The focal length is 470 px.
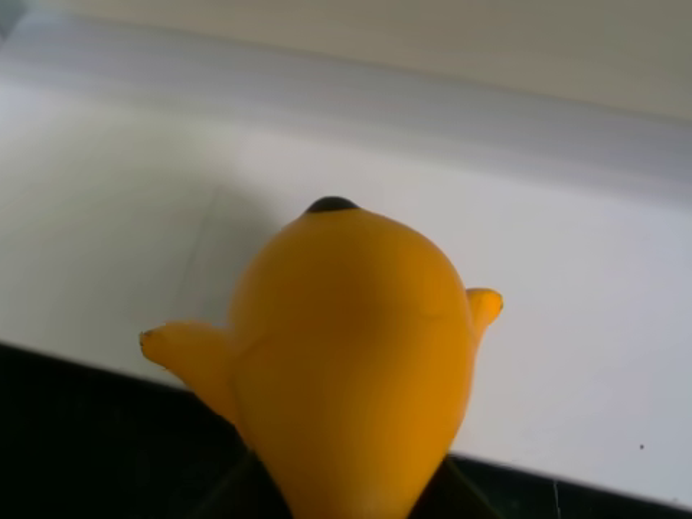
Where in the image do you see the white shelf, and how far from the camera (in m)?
(616, 290), 0.224 m

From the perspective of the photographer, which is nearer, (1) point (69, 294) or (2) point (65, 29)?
(1) point (69, 294)

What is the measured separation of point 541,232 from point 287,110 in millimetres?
151

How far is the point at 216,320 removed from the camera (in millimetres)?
205

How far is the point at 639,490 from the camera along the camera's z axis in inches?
7.30

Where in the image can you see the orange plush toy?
[349,368]

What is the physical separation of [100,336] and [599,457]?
213 mm

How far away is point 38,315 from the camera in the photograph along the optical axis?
0.659 ft

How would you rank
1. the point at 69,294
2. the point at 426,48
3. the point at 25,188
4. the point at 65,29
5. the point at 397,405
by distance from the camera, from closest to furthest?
the point at 397,405, the point at 69,294, the point at 25,188, the point at 426,48, the point at 65,29

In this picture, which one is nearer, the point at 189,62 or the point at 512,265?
the point at 512,265

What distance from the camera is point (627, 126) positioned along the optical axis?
27.2 cm

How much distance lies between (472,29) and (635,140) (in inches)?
4.33

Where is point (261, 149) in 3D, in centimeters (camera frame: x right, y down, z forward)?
(-4.6, -6.0, 25.2)

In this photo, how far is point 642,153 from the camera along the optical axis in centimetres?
26.3

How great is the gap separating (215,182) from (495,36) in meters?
0.166

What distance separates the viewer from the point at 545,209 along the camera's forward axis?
243 mm

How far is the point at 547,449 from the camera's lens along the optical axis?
0.623 ft

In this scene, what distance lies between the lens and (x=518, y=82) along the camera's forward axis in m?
0.274

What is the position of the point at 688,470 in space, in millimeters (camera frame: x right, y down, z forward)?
(133, 82, 189)
